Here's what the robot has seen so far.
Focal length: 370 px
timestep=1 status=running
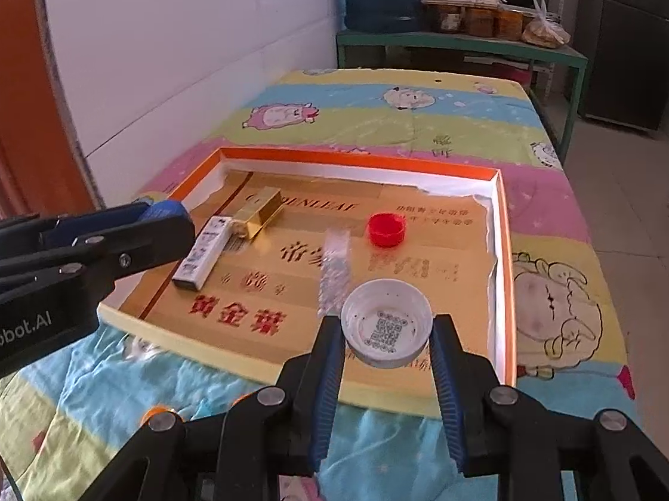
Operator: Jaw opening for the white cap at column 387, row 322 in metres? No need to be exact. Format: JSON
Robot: {"answer_m": 0.03}
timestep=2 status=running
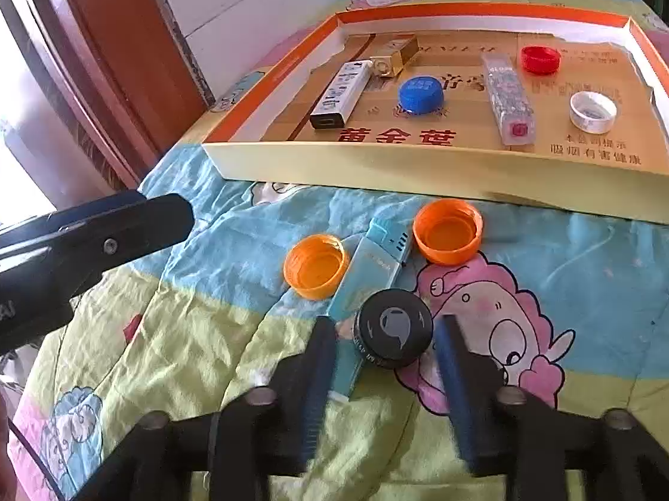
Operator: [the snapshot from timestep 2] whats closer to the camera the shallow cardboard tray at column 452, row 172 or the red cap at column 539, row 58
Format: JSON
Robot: {"answer": "shallow cardboard tray"}
